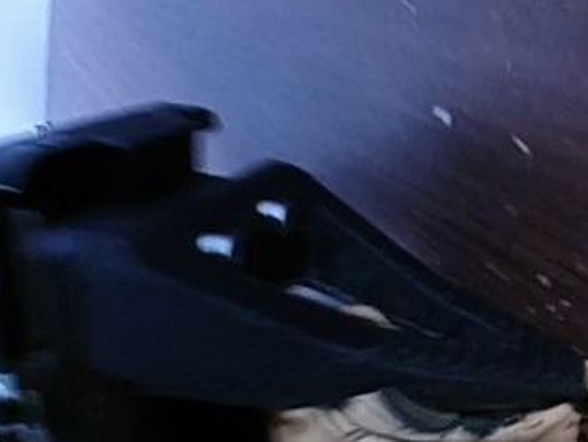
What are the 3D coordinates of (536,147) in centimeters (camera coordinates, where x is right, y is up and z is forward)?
(4.4, 1.4, 11.0)

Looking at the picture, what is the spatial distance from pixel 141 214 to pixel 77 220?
0.45 inches

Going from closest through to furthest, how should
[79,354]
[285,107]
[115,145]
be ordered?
[79,354] → [115,145] → [285,107]

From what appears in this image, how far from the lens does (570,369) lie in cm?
10.0

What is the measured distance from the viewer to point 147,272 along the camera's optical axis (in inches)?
3.48

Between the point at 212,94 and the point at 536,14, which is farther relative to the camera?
the point at 212,94

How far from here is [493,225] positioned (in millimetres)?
121

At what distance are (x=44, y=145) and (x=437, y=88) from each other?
0.080m

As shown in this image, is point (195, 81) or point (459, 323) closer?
point (459, 323)

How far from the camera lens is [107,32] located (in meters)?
0.372

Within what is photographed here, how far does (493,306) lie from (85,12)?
412mm

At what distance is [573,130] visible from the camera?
4.00 inches

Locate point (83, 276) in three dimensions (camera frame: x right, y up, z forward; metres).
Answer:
(-0.031, -0.008, 0.089)

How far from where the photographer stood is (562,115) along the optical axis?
0.338 ft

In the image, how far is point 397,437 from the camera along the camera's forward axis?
0.108 meters

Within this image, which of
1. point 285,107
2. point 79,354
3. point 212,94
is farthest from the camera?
point 212,94

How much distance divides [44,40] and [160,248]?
2.082 feet

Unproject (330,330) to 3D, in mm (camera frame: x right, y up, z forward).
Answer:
(5, -16, 94)

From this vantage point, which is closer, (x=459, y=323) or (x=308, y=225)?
(x=459, y=323)

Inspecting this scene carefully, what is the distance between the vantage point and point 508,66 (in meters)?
0.113

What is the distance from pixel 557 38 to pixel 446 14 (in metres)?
0.029

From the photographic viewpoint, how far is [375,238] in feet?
0.409

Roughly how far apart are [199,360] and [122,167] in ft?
0.150
